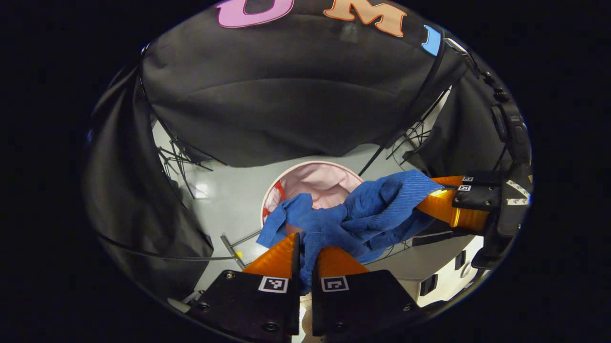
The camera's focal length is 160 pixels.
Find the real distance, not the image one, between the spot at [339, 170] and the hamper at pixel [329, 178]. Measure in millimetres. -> 44 millimetres.
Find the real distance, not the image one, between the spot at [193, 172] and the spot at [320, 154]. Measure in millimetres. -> 811 millimetres.
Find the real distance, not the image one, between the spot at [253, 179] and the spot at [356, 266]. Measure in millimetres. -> 819 millimetres.
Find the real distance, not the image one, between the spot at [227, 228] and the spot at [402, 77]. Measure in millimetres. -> 1156 millimetres.
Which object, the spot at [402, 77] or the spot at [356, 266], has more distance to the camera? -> The spot at [402, 77].
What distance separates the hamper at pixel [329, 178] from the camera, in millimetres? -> 423 millimetres.
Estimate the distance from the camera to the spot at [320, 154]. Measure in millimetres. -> 873 millimetres.
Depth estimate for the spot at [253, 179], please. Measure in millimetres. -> 830 millimetres.
